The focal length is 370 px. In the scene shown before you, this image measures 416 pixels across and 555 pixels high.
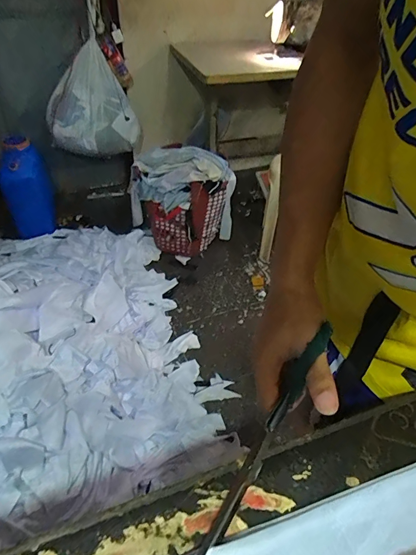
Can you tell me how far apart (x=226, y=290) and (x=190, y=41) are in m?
1.272

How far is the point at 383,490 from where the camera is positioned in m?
0.323

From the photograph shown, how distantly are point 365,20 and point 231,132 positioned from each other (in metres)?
1.944

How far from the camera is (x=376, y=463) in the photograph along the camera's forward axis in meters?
0.345

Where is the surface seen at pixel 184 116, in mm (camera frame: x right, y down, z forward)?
(-138, -942, 2160)

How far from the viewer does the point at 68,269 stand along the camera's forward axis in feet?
4.778

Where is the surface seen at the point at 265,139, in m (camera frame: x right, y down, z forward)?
(0.343, -0.825, 2.213)

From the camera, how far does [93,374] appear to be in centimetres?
105.9

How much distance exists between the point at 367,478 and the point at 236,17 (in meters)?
2.036

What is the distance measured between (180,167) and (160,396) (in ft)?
3.094

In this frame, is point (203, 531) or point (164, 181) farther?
point (164, 181)

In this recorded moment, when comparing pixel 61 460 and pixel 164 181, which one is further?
pixel 164 181

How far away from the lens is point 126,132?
1.886m

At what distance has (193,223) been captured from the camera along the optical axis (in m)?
1.643

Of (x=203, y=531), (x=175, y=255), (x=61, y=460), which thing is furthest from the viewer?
(x=175, y=255)

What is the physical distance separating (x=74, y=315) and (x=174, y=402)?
17.24 inches

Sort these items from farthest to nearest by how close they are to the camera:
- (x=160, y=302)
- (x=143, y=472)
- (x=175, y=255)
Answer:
(x=175, y=255), (x=160, y=302), (x=143, y=472)

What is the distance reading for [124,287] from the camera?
1.558 metres

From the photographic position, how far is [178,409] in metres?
1.188

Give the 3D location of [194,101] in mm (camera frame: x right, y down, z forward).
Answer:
(-78, -1025, 2142)

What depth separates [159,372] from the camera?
127.5cm

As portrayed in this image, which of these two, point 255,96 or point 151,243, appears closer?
point 151,243

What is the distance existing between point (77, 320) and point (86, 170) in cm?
111.5
